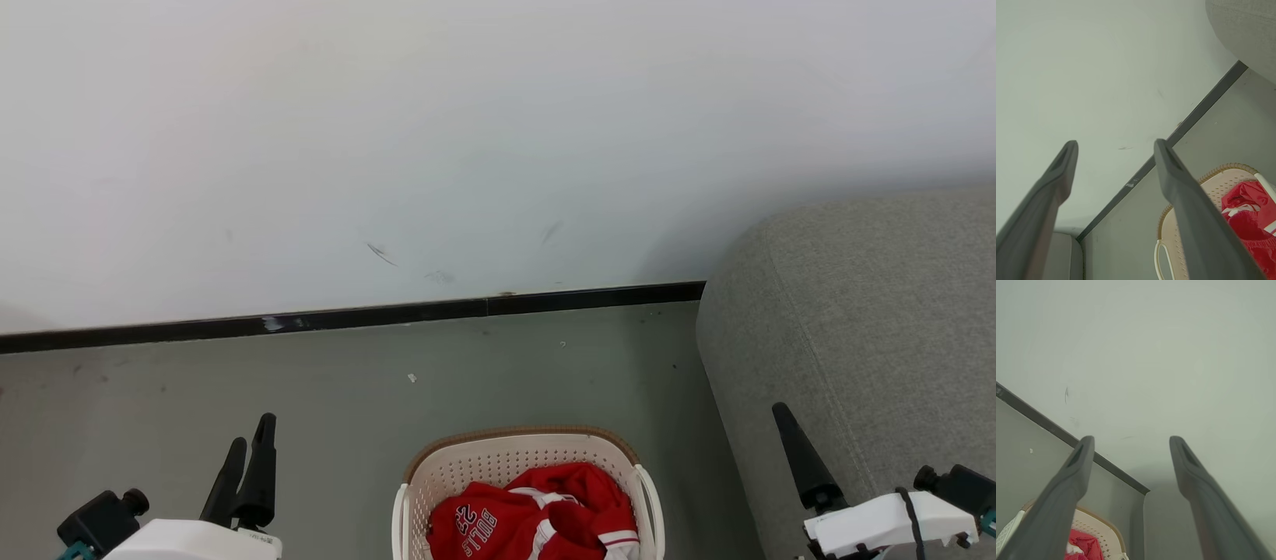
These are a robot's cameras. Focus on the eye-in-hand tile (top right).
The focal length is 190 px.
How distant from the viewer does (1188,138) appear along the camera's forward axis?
0.723m

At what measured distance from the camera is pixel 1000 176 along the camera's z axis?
0.731m

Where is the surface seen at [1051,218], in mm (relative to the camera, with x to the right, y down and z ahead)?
(-33, 31, 72)

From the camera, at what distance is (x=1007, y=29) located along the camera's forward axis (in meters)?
0.402

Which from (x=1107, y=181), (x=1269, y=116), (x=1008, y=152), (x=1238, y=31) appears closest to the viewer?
(x=1238, y=31)

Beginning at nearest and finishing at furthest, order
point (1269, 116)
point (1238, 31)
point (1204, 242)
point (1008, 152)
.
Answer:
point (1204, 242) < point (1238, 31) < point (1269, 116) < point (1008, 152)

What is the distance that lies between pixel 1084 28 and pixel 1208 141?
48.5cm

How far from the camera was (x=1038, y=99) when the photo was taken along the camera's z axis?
53.8 centimetres

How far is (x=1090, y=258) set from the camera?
3.482ft

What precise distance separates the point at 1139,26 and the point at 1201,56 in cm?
19.5

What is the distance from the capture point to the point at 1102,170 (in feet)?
2.659

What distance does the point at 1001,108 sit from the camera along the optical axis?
20.96 inches

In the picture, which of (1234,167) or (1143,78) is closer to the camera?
(1234,167)

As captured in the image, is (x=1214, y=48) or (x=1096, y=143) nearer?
(x=1214, y=48)

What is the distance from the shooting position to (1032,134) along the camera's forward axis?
623 mm

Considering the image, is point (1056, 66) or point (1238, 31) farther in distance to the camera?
point (1056, 66)

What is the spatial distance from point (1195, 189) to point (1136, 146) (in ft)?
2.188

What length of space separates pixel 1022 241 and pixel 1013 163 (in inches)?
30.98

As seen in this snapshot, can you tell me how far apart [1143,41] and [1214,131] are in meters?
0.347

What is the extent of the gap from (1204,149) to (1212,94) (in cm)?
17.7

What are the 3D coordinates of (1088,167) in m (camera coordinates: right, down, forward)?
(-0.195, 0.116, 0.786)

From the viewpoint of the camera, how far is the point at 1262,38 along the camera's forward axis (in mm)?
233

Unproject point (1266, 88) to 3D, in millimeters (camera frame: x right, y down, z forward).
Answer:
(333, -133, 542)
